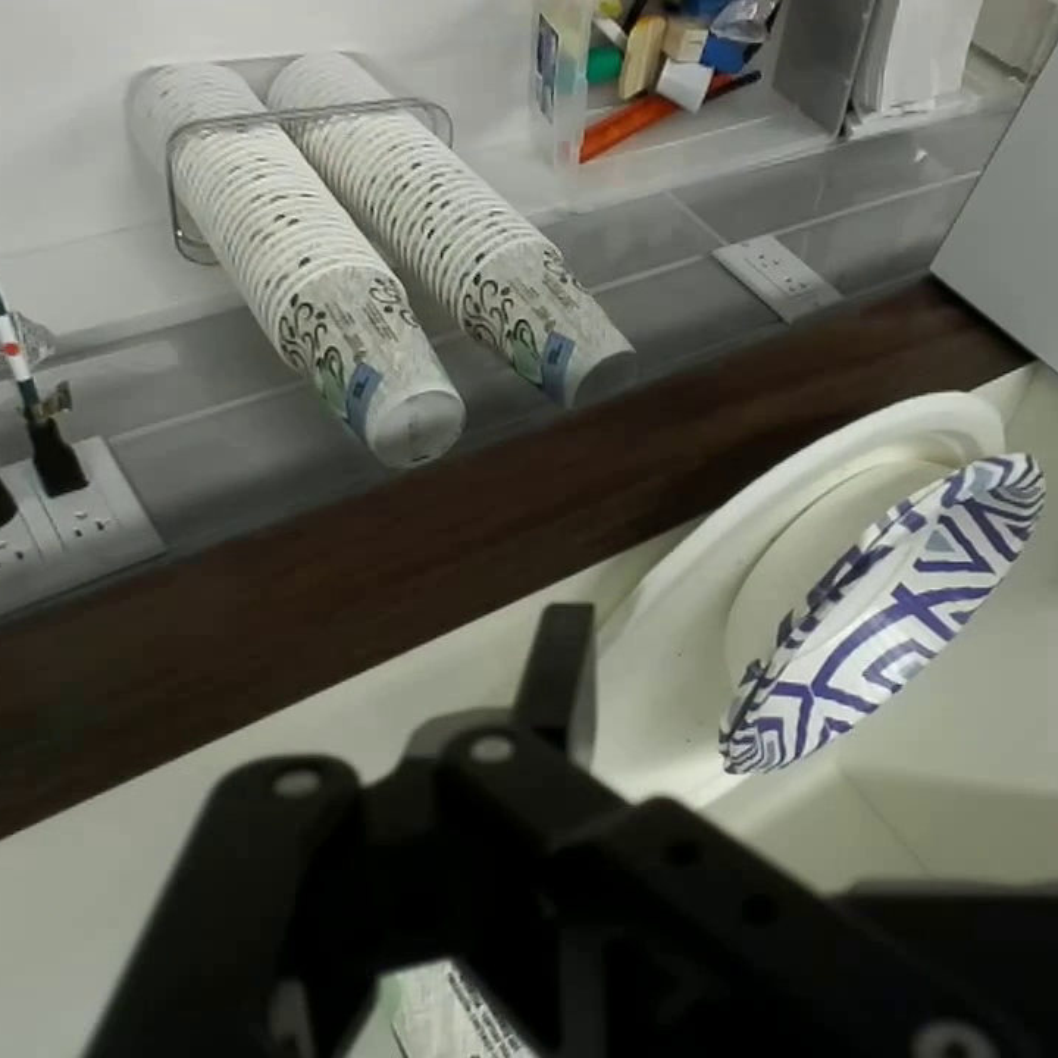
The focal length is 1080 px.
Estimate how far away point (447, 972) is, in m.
0.337
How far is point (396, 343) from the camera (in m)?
0.644
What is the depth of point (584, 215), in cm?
103.7
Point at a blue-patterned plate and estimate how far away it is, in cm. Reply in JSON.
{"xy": [819, 695], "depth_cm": 43.0}
